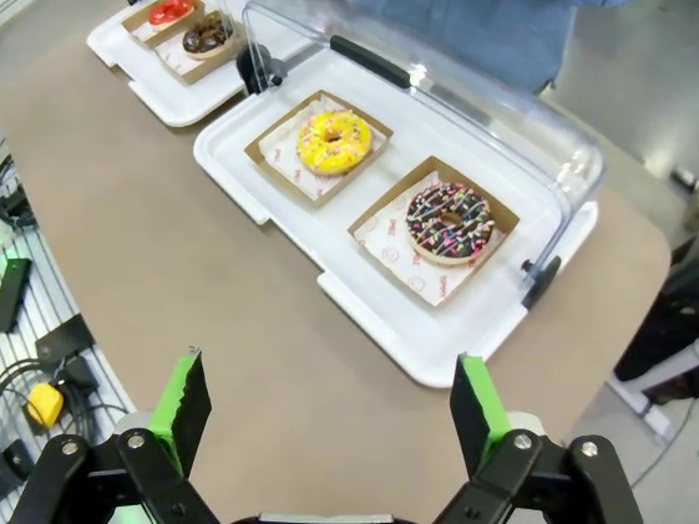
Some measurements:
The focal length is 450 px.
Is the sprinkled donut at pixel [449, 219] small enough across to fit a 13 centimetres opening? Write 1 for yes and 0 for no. 1
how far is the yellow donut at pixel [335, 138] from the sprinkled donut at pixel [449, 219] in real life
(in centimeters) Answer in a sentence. They're about 18.2 centimetres apart.
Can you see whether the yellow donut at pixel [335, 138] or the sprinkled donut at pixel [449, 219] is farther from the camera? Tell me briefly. The yellow donut.
